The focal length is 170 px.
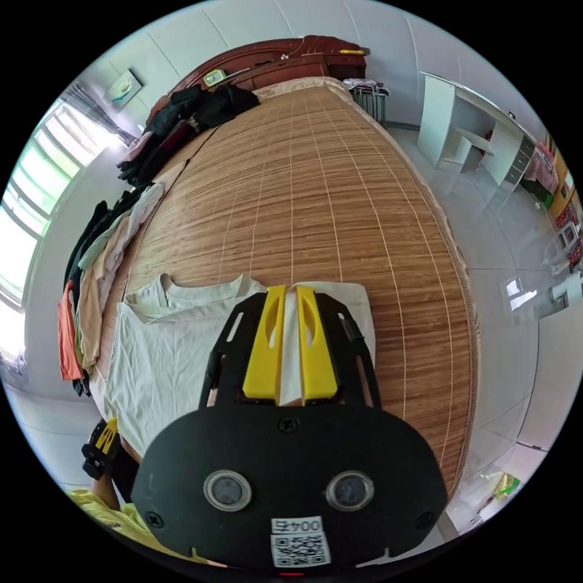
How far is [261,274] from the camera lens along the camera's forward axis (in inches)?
9.73

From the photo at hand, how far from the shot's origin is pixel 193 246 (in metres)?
0.31

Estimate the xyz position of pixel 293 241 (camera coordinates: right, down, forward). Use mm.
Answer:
(1, -83, 250)

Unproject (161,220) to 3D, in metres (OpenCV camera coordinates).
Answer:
(-0.410, -0.236, 0.403)

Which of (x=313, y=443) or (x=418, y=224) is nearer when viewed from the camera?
(x=313, y=443)

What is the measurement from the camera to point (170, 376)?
0.752 ft

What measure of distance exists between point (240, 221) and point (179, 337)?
236 millimetres

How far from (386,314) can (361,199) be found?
19.0 cm

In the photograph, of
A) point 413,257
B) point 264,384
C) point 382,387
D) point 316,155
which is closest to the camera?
point 264,384

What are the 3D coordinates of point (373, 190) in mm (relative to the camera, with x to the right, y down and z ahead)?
(139, -181, 240)

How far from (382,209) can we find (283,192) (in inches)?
7.21

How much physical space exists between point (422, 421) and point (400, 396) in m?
0.05

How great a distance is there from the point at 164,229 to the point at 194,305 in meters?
0.30

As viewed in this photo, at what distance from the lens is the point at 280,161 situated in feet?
1.08

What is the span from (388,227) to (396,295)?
0.10 m

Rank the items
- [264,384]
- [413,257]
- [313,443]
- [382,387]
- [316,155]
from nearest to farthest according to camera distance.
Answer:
[313,443]
[264,384]
[382,387]
[413,257]
[316,155]

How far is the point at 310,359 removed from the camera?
0.236 ft

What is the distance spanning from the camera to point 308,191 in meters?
0.27

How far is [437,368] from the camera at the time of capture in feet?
0.48

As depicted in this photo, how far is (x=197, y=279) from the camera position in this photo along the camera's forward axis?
27.8cm

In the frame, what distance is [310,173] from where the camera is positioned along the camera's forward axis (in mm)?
289

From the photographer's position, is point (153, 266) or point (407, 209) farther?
point (153, 266)

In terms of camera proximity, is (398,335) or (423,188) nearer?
(398,335)
